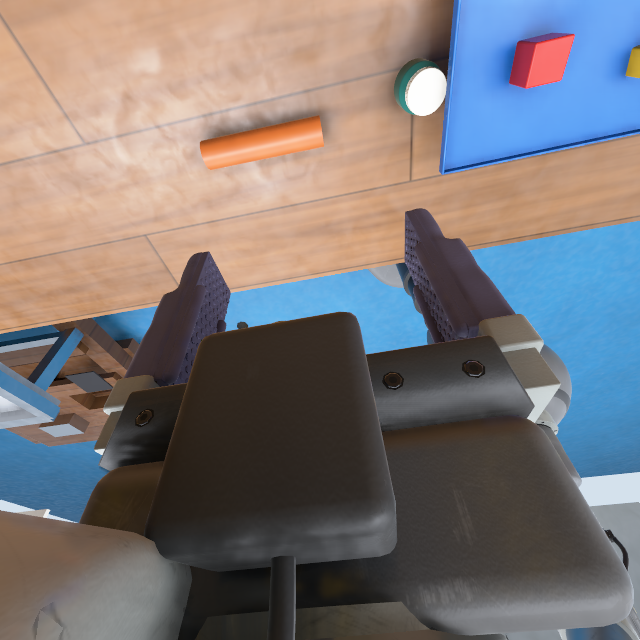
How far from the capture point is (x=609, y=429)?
323.5 cm

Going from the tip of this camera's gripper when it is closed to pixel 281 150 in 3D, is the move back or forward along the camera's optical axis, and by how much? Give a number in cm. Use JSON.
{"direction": "forward", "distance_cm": 24.6}

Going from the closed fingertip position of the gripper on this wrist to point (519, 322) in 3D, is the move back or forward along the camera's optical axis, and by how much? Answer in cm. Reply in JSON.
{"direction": "back", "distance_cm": 7.1}

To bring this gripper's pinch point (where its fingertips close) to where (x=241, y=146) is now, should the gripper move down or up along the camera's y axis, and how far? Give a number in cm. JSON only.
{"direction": "up", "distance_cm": 19.2}

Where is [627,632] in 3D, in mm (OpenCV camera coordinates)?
(326, 332, 323)

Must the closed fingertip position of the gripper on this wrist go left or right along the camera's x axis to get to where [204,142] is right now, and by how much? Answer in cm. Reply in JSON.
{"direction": "left", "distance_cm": 14.6}

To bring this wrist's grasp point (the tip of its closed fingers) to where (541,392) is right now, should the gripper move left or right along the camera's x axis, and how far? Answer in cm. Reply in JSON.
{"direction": "right", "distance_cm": 5.9}

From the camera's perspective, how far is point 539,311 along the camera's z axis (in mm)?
1918

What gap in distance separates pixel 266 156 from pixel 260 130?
0.098 ft

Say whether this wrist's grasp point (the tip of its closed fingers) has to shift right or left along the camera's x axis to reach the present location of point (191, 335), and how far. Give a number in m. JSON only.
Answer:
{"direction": "left", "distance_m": 0.043}

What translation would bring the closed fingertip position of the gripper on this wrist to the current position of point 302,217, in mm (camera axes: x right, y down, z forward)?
(-24, -137, 347)

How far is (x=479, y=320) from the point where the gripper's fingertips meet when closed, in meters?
0.090

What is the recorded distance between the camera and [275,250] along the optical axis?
1.785 feet

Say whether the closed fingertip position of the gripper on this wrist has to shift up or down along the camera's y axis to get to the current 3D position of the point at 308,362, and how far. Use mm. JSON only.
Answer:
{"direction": "down", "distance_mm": 40}

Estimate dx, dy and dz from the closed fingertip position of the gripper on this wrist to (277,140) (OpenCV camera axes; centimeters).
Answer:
(-4.9, -19.7, 23.5)

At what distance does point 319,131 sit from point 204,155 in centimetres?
15.3

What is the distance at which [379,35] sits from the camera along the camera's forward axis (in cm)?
35.0

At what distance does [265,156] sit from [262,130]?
0.030 meters

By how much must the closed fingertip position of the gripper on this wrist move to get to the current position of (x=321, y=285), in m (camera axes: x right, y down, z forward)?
(0.013, -0.160, 1.542)

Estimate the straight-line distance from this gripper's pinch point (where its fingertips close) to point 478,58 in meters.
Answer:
0.340
